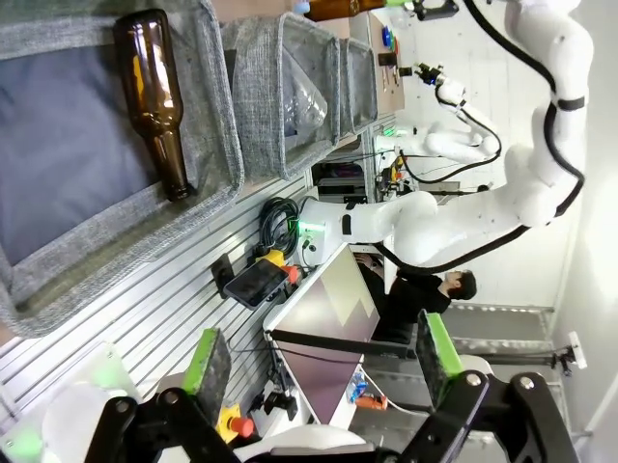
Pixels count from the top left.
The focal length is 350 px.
Pixel (423, 42) is further than pixel (301, 384) by how much? Reply in plain English.
The camera's distance to pixel (423, 42) is greater than its distance to pixel (301, 384) by 197.4 cm.
Of the two, pixel (523, 93) and pixel (544, 289), which one is farther back? Reply in plain English.
Between pixel (523, 93) and pixel (544, 289), the object deeper in the scene is pixel (544, 289).
If I drew a straight line from pixel (301, 384) to pixel (92, 236), how long would it be? Reply in plain English.
Taking depth into account, pixel (301, 384) and pixel (92, 236) are 71.6 cm apart.
Relative to the camera, is pixel (315, 49) nearer than pixel (92, 236)? Yes or no?
no
quick q: pixel (170, 367) under 20 cm from the cam? Yes or no?
no
what's the real distance pixel (315, 49) to pixel (523, 93)
Reply in plain English.
The estimated distance from pixel (523, 93) to pixel (315, 49) is 303.9 cm.
What is the direct line distance between pixel (423, 42) and pixel (544, 289)? Reply in plain English.
The vector from pixel (423, 42) to pixel (544, 289) has a length of 300.1 cm.
